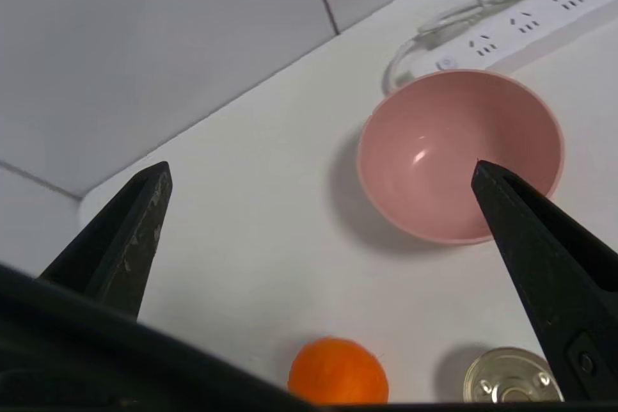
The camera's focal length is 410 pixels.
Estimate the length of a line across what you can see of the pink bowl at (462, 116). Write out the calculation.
Actual span ≈ 15.2 cm
Edge pixels: (380, 211), (536, 96)
Span in the image = √((536 - 380)² + (211 - 96)²) = 194 px
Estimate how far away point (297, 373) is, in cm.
29.7
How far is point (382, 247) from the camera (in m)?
0.382
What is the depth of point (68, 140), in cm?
47.7
